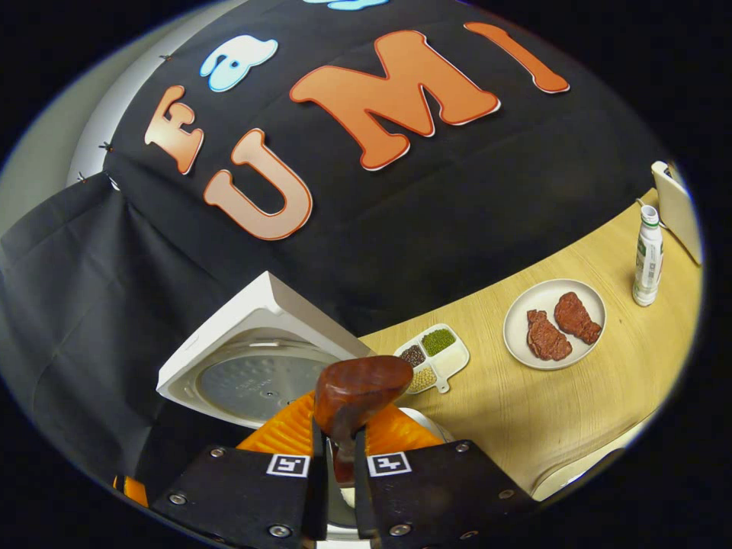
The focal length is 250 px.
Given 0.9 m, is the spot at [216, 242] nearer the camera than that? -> yep
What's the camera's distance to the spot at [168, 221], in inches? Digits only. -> 22
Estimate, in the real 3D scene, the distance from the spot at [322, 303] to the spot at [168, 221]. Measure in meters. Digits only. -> 0.58
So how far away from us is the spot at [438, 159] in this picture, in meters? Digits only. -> 0.44
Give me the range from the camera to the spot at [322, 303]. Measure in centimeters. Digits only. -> 71
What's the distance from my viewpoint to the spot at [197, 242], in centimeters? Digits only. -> 62
